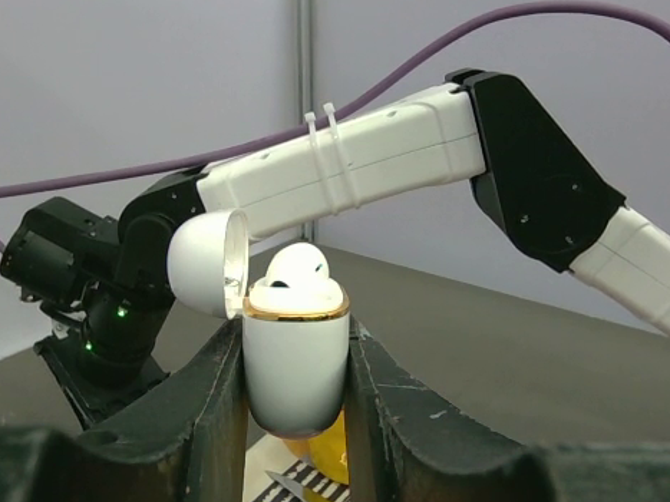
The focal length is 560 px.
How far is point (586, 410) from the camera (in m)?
0.573
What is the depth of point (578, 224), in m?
0.338
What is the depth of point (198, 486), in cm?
7.1
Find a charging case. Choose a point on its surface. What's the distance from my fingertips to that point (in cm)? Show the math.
Where the fingertips would meet: at (296, 332), depth: about 14.9 cm
Charging case: at (293, 327), depth: about 11.1 cm
Forward = object depth - fingertip depth = 11.1 - 14.9 = -3.8 cm
Right of the fingertips: about -0.1 cm
Down from the fingertips: about -0.6 cm
Distance = sqrt(forward^2 + right^2 + down^2) = sqrt((-3.8)^2 + (-0.1)^2 + (-0.6)^2) = 3.8 cm
